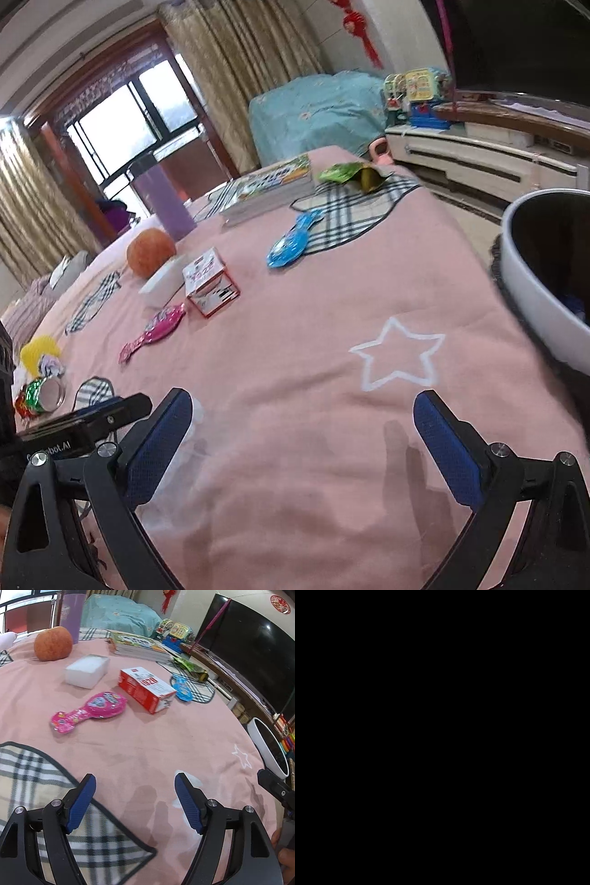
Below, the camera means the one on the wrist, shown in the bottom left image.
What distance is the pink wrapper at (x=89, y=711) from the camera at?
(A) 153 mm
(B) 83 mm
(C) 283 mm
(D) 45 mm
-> A
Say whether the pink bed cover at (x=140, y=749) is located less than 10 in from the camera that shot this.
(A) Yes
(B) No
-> A
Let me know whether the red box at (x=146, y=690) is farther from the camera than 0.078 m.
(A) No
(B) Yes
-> B
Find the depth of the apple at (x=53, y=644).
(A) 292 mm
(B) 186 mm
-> B
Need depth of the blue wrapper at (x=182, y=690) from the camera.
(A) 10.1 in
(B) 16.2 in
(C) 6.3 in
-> A
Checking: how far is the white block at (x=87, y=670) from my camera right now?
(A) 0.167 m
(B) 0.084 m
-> A
